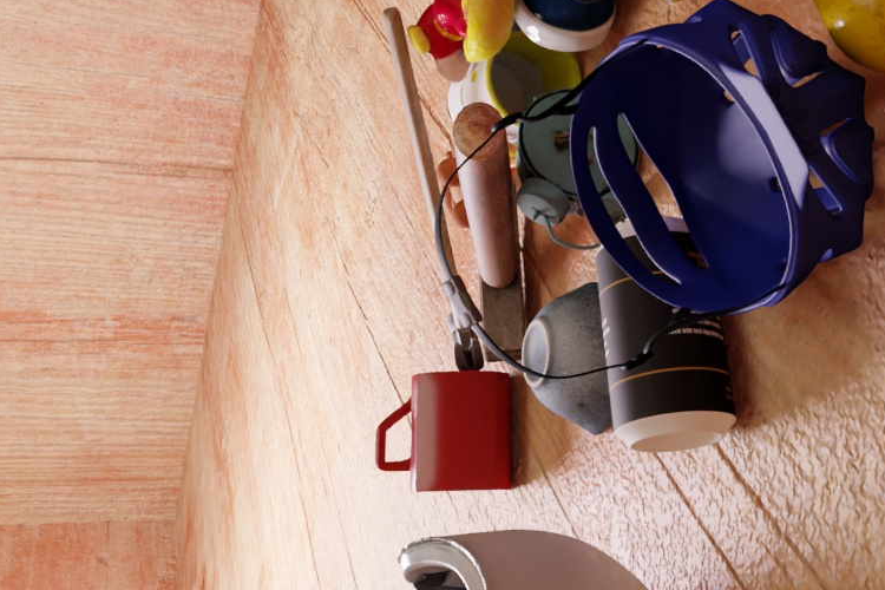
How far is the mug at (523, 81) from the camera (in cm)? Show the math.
Edge pixels: (448, 113), (573, 54)
Physical size: about 11.5 cm
Size in the image = sqrt((573 - 448)^2 + (113 - 54)^2) = 138 px
Focal length: about 1080 px
Distance from the camera = focal length * physical size / size in the image = 1080 * 11.5 / 138 = 90.0 cm
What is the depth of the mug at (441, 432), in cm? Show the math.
Edge pixels: (376, 430), (512, 430)
Physical size: about 11.6 cm
Size in the image = 512 - 376 = 136 px
Distance from the camera = focal length * physical size / size in the image = 1080 * 11.6 / 136 = 92.1 cm
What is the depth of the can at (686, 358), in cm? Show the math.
Edge pixels: (608, 254), (629, 447)
Physical size: about 11.7 cm
Size in the image = sqrt((629 - 608)^2 + (447 - 254)^2) = 194 px
Distance from the camera = focal length * physical size / size in the image = 1080 * 11.7 / 194 = 65.1 cm
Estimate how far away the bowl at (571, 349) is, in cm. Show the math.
Edge pixels: (581, 286), (596, 434)
Physical size: about 10.8 cm
Size in the image = sqrt((596 - 581)^2 + (434 - 286)^2) = 149 px
Distance from the camera = focal length * physical size / size in the image = 1080 * 10.8 / 149 = 78.3 cm
